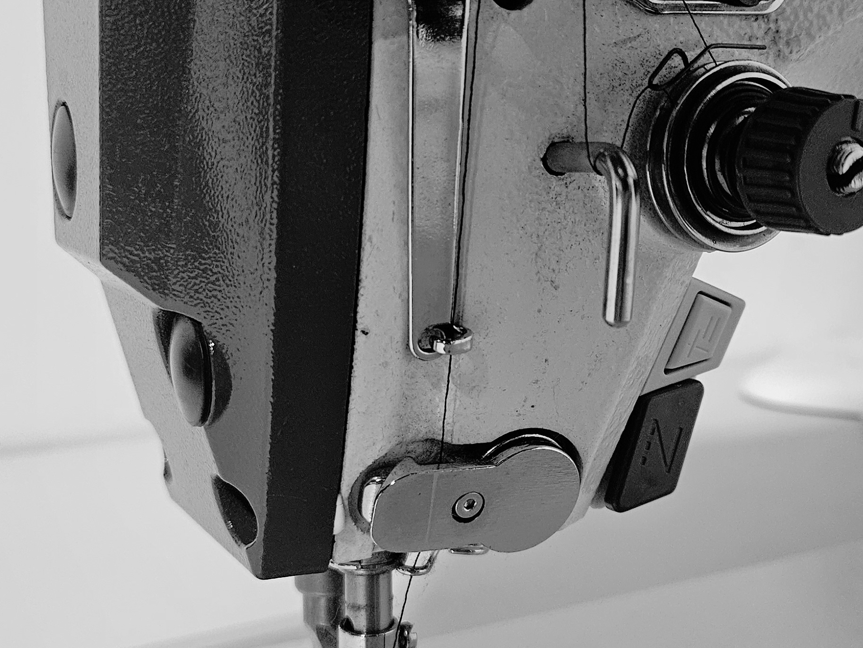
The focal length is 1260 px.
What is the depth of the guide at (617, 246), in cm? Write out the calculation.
Endpoints: (556, 140), (628, 323)
Physical size ~ 2.8 cm
Size in pixels = sqrt((628 - 556)**2 + (323 - 140)**2) = 197 px
Depth = focal length * physical size / size in pixels = 1260 * 2.8 / 197 = 17.9 cm
